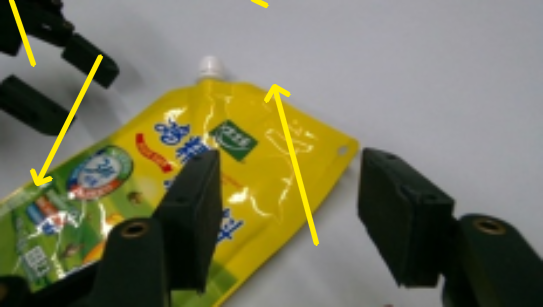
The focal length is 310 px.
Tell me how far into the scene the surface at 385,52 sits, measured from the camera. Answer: 0.241 m
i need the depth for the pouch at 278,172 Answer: 0.186 m
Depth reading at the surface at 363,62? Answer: 0.240 m
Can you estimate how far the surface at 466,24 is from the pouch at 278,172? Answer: 0.199 m
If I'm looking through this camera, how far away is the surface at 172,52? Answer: 0.281 m
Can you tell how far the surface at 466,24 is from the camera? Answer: 0.245 m
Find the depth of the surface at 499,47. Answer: 0.227 m
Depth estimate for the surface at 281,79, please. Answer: 0.243 m
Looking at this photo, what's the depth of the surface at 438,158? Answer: 0.187 m
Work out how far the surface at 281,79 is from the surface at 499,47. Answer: 0.163 m
